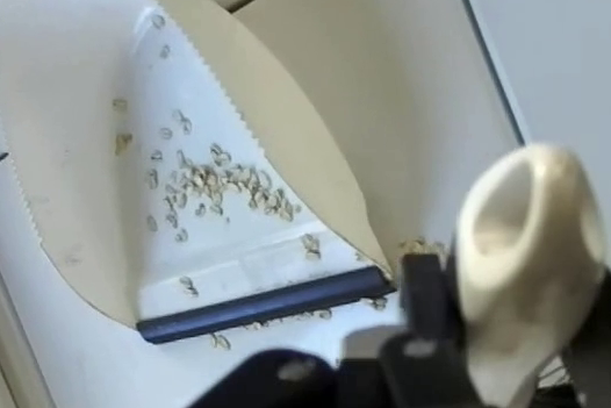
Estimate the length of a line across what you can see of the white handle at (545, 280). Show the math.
True size ≈ 2.6 cm
Opposite edges: (459, 289), (604, 274)
Apparent size = √((604 − 459)² + (289 − 274)²) = 146 px
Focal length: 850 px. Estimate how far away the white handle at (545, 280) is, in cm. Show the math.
Distance from the camera = focal length × true size / apparent size = 850 × 2.6 / 146 = 15.1 cm
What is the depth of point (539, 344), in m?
0.155
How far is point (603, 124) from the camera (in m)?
0.338
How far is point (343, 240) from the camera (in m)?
0.417
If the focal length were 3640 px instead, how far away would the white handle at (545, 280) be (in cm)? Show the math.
Distance from the camera = focal length × true size / apparent size = 3640 × 2.6 / 146 = 64.8 cm
